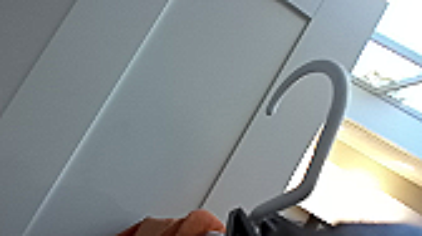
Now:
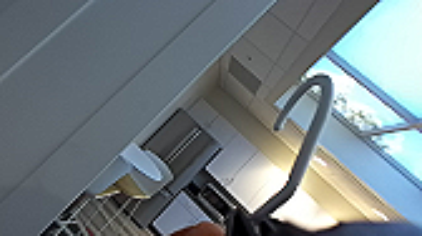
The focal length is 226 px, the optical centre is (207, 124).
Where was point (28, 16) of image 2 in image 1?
out of view
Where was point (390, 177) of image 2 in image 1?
[417, 131]
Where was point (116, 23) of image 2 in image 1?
out of view
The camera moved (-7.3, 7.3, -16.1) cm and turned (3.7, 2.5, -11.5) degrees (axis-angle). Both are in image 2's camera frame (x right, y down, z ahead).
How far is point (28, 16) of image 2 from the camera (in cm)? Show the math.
Same point in image 1: out of view, so can't triangulate
Depth ~ 47.6 cm
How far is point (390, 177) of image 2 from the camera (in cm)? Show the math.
Same point in image 1: (417, 131)
Lens distortion: small
Without the rotation = (417, 131) rotated by (-3.7, -2.5, 11.5) degrees = (395, 185)
Disparity in y = 185 - 177 = 8 px, too small to triangulate
Depth ~ 336.0 cm
